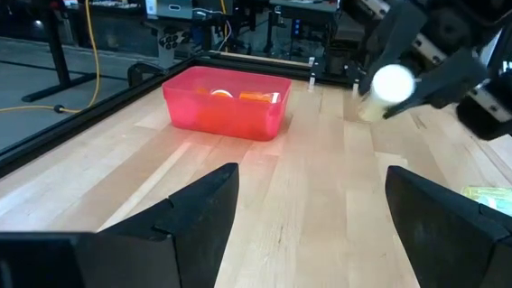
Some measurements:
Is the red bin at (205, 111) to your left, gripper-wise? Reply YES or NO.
YES

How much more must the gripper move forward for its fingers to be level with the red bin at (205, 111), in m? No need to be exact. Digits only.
0.31

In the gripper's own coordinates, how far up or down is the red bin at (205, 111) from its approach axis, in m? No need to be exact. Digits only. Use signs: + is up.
-0.07

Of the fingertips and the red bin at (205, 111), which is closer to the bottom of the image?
the fingertips

